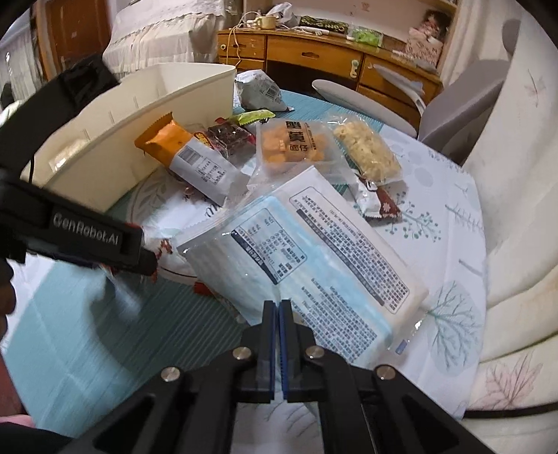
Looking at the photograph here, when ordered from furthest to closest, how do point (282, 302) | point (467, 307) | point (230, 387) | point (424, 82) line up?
point (424, 82) → point (467, 307) → point (282, 302) → point (230, 387)

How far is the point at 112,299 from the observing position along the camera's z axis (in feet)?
0.526

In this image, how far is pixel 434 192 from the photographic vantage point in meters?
0.270

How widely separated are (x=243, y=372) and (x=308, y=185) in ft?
0.430

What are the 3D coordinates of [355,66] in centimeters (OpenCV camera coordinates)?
(33.7, -72.0, 80.2)

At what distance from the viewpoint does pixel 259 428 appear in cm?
11.5

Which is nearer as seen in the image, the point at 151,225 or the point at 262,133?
the point at 151,225

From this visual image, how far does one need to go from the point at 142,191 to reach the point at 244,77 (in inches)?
8.75

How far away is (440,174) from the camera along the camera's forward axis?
11.86 inches

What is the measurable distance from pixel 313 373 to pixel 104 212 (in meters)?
0.270

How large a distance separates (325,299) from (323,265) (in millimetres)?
22

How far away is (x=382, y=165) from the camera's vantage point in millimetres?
232

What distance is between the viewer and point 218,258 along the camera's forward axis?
136 mm

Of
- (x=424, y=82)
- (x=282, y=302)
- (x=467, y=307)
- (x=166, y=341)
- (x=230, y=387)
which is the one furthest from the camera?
(x=424, y=82)

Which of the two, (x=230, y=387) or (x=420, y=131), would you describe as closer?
(x=230, y=387)

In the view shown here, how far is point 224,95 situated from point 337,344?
315mm

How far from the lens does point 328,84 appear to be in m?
0.411

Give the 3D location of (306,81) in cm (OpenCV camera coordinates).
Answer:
(19.3, -101.7, 136.0)

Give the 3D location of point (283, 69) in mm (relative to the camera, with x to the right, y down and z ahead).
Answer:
(32, -947, 1145)

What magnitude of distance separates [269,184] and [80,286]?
220 millimetres

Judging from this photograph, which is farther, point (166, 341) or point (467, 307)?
point (467, 307)

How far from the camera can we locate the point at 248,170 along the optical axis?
0.260 meters

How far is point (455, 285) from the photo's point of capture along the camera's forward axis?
0.188 m
